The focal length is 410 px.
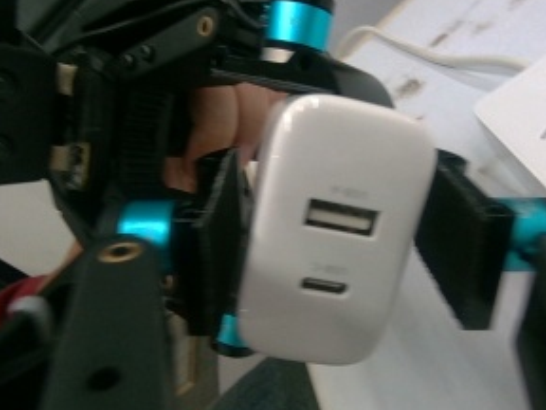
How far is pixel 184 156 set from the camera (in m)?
0.175

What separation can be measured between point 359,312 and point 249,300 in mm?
24

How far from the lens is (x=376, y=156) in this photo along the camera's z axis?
0.082 metres

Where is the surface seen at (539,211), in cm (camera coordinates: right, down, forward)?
(5.8, 0.1, 8.6)

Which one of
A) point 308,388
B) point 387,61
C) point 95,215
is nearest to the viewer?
point 95,215

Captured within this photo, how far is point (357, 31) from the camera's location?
0.529 metres

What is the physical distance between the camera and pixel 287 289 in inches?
3.45

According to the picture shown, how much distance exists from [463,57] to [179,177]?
255mm

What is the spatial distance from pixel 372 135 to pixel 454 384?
13.1 centimetres

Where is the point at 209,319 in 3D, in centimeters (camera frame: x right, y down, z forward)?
(-1.4, 2.5, 9.1)

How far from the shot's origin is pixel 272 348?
0.295 ft

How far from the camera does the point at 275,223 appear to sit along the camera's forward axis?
0.086 meters

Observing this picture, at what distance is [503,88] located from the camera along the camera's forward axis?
21.4cm

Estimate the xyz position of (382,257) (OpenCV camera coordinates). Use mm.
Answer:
(23, 11, 86)

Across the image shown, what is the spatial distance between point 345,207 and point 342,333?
0.028 m

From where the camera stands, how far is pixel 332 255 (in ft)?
0.283

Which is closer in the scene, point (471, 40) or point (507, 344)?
point (507, 344)

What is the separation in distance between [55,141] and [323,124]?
115mm

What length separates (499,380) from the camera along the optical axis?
0.153 meters

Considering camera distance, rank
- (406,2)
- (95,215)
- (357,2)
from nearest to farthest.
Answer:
(95,215) < (406,2) < (357,2)

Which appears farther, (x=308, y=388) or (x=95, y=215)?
(x=308, y=388)

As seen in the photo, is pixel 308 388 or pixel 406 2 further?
pixel 406 2

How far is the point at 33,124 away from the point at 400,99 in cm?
28.6
